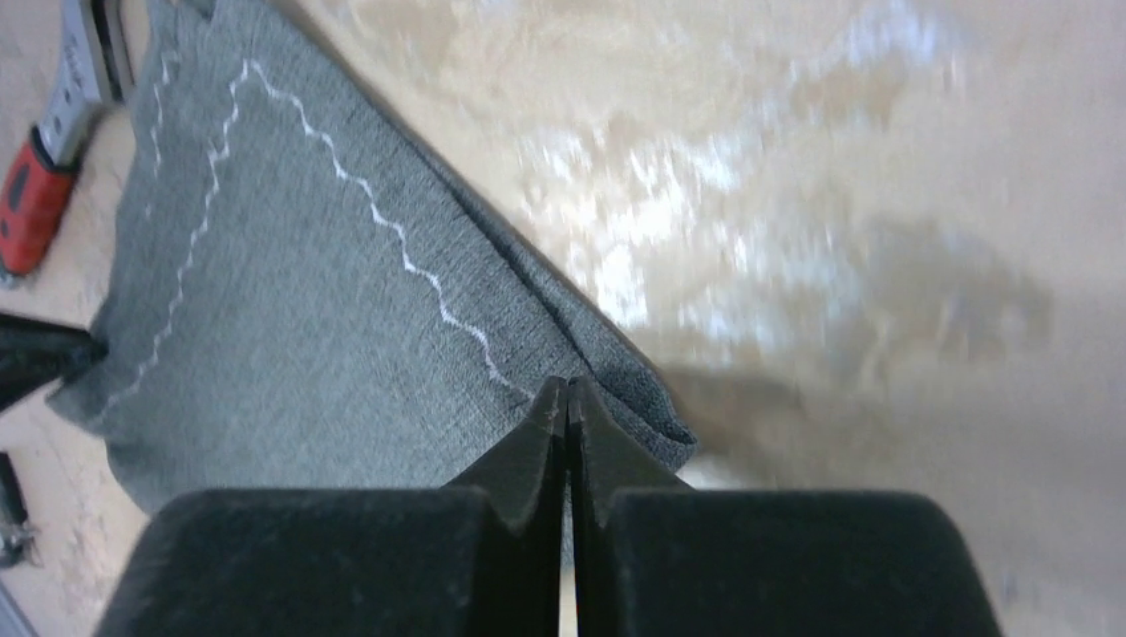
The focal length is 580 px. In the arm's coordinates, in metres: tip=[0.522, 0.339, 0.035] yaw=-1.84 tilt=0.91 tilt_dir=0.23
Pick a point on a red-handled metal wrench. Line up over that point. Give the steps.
Red-handled metal wrench: pixel (96, 78)
Spot straight below the gripper: (591, 378)
Offset right in the image ≈ -0.237 m
Offset up in the image ≈ 0.112 m
Image right, in the arm's axes = (cos(yaw), sin(yaw)) = (cos(-1.84), sin(-1.84)) = (-0.266, -0.964)
Image up, in the arm's axes = (-sin(yaw), cos(yaw)) = (0.964, -0.266)
Move = offset right × image right + offset up × image up = -0.237 × (-0.266, -0.964) + 0.112 × (0.964, -0.266) = (0.171, 0.199) m
Goal = tip + move = (0.522, 0.339) + (0.171, 0.199) = (0.693, 0.538) m
Length of the move = √(0.171² + 0.199²) = 0.262 m
Lined up already (within 0.02 m)? 0.262 ≥ 0.02, so no
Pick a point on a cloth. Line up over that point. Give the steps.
Cloth: pixel (337, 324)
Spot straight below the gripper: (591, 378)
Offset right in the image ≈ -0.104 m
Offset up in the image ≈ 0.010 m
Image right, in the arm's axes = (cos(yaw), sin(yaw)) = (cos(-1.84), sin(-1.84)) = (-0.266, -0.964)
Image up, in the arm's axes = (-sin(yaw), cos(yaw)) = (0.964, -0.266)
Move = offset right × image right + offset up × image up = -0.104 × (-0.266, -0.964) + 0.010 × (0.964, -0.266) = (0.037, 0.098) m
Goal = tip + move = (0.522, 0.339) + (0.037, 0.098) = (0.559, 0.437) m
Length of the move = √(0.037² + 0.098²) = 0.105 m
Lined up already (within 0.02 m)? 0.105 ≥ 0.02, so no
